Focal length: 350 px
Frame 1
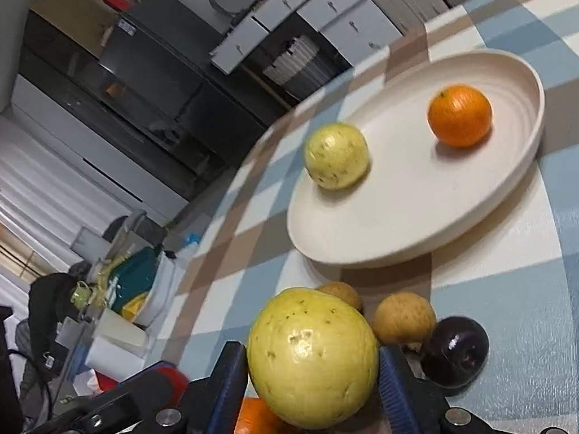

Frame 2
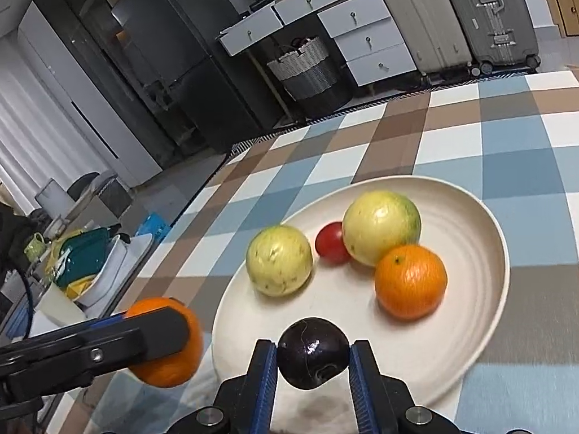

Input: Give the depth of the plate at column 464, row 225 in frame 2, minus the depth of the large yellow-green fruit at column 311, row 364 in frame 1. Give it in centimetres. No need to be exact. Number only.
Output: 11
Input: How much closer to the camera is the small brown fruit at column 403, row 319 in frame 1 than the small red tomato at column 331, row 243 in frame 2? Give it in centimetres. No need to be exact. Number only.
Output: 11
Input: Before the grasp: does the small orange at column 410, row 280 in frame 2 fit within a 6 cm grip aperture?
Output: yep
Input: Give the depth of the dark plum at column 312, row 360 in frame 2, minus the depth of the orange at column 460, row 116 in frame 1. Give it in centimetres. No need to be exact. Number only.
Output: -6
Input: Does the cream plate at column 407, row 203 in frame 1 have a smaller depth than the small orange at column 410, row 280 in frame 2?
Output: nope
